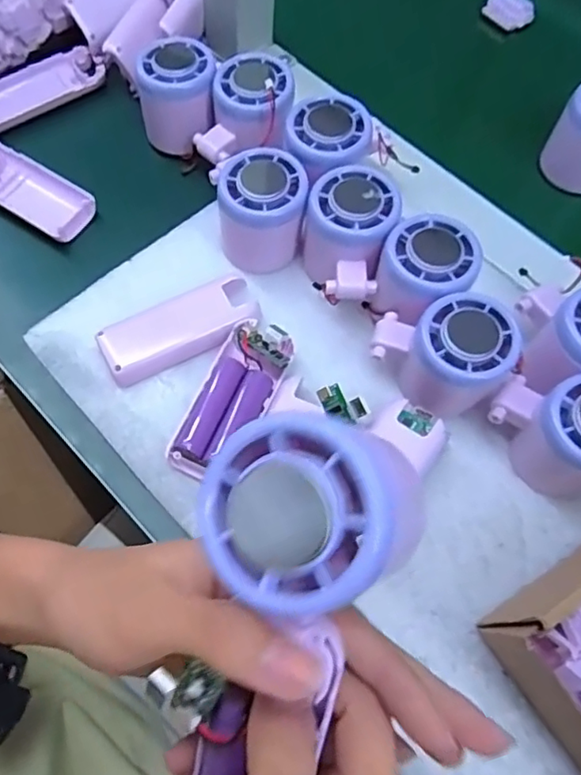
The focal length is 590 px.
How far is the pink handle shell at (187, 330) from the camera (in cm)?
38.5
